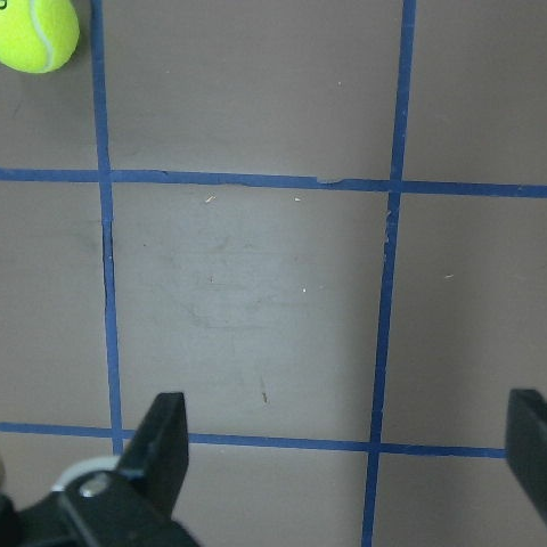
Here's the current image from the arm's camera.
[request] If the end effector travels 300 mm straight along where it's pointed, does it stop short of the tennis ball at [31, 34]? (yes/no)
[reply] No
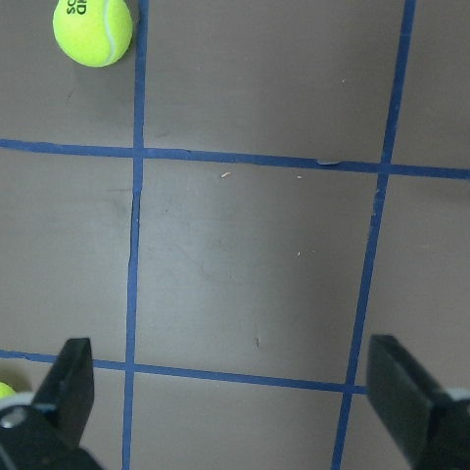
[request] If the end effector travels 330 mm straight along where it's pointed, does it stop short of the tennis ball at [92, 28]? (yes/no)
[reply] No
